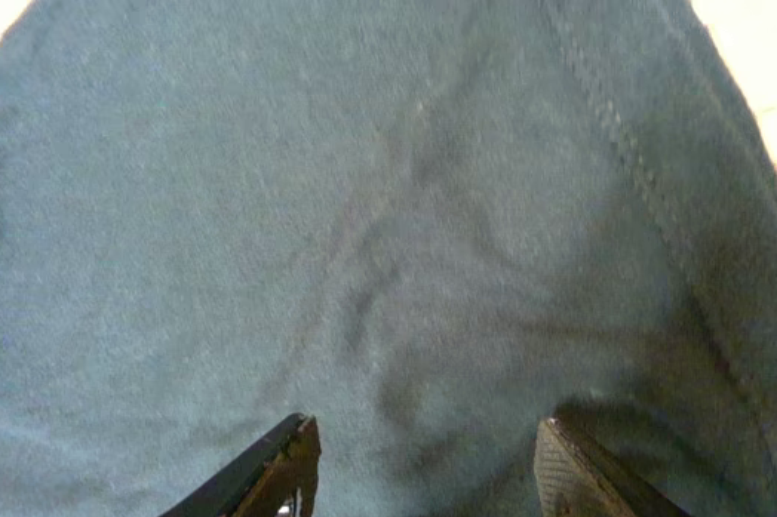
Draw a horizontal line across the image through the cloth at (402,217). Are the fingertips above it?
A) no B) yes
A) no
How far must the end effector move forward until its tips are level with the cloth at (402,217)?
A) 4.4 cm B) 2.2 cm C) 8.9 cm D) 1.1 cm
A) 4.4 cm
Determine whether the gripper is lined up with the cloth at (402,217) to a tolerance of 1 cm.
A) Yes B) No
B) No
